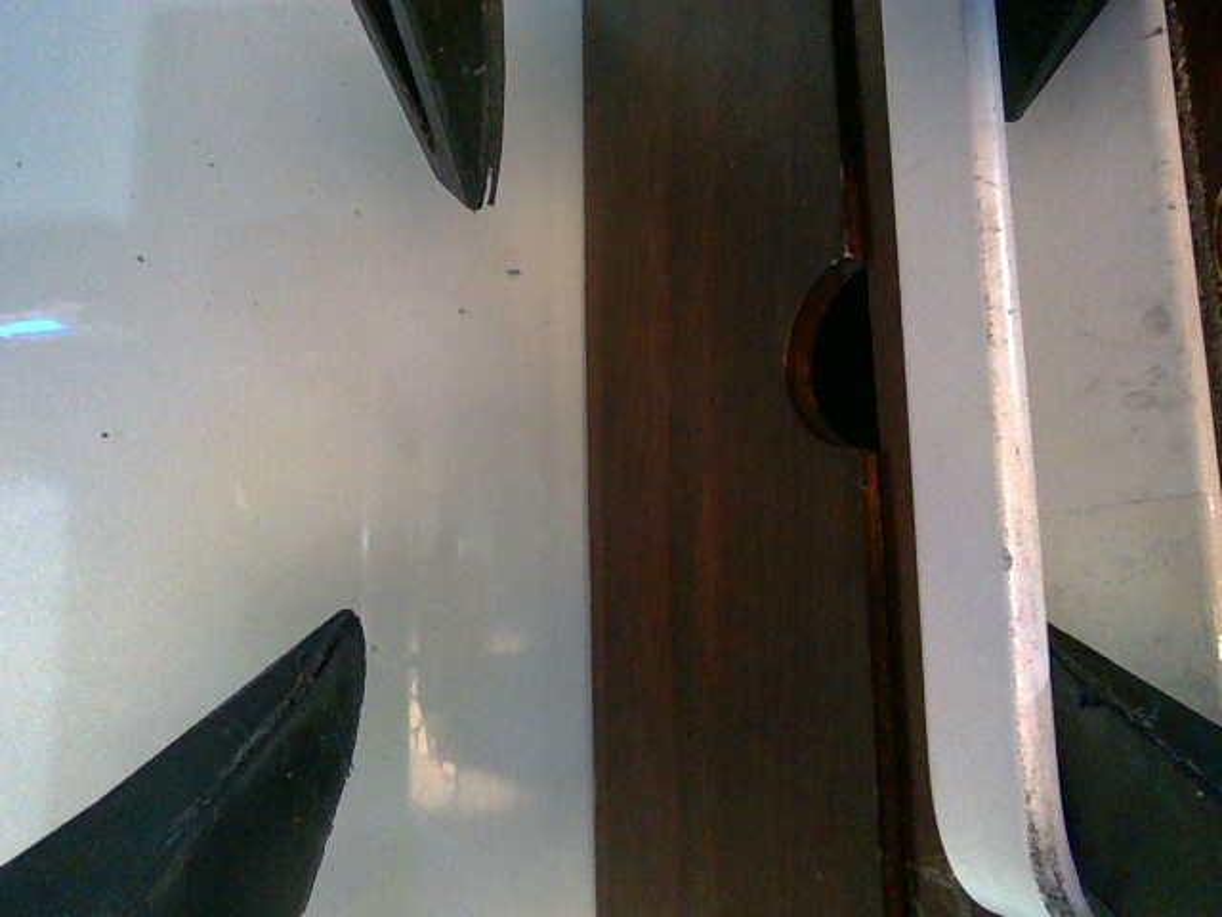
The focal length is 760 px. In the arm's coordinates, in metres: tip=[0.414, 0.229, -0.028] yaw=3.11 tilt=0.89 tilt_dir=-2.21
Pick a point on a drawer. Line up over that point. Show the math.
Drawer: pixel (716, 575)
Going straight down, the gripper lands at: (353, 610)
Gap right in the picture ≈ 0.061 m
Gap up in the picture ≈ 0.010 m
Picture right, in the arm's axes = (cos(yaw), sin(yaw)) = (cos(3.11), sin(3.11)) = (-1.000, 0.032)
Picture up, in the arm's axes = (-sin(yaw), cos(yaw)) = (-0.032, -1.000)
Move = gap right × picture right + gap up × picture up = 0.061 × (-1.000, 0.032) + 0.010 × (-0.032, -1.000) = (-0.061, -0.008) m
New position = tip + move = (0.414, 0.229) + (-0.061, -0.008) = (0.353, 0.221) m
Length of the move = √((-0.061)² + (-0.008)²) = 0.062 m
Already lined up (within 0.02 m)? 0.062 ≥ 0.02, so no
